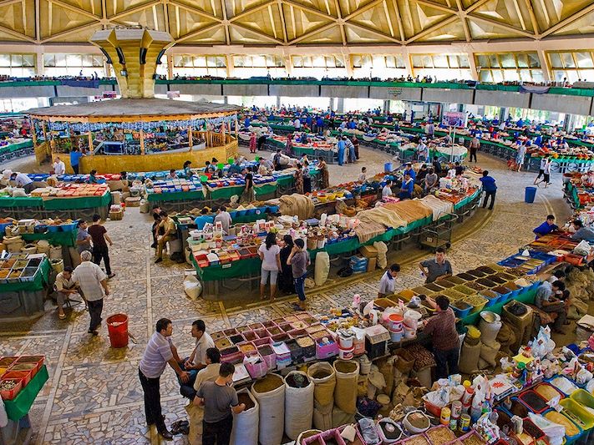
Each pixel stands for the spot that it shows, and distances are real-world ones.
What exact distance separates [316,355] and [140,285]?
559 centimetres

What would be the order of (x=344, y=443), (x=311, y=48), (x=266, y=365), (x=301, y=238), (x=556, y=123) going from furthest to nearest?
(x=311, y=48) > (x=556, y=123) > (x=301, y=238) > (x=266, y=365) > (x=344, y=443)

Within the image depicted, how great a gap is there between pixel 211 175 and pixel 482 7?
26.4 meters

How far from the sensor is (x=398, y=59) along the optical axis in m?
43.0

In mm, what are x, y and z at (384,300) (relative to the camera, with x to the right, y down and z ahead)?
(1529, 1355, 7970)

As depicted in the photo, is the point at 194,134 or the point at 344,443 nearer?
the point at 344,443

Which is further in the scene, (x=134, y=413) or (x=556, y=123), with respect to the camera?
(x=556, y=123)

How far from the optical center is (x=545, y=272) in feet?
31.5

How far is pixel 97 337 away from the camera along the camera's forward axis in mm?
8329

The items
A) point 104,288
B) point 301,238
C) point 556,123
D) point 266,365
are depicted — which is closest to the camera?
point 266,365

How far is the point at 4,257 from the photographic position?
9543 millimetres

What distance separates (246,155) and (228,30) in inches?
863

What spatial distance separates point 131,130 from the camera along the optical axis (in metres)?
25.5

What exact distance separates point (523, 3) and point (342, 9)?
15944 millimetres

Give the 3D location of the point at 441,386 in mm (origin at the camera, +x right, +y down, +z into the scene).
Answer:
(1838, 2083, 5820)

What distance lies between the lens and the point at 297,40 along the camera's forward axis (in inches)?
1747

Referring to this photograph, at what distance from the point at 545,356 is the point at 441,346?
1.50m

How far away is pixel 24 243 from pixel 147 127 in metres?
12.4

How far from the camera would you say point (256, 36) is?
4475 cm

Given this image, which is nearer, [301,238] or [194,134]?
[301,238]

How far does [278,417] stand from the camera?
5.85 metres

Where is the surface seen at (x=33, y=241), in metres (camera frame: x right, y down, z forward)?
(-6.59, 0.48, 11.34)

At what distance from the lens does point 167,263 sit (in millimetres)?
11762
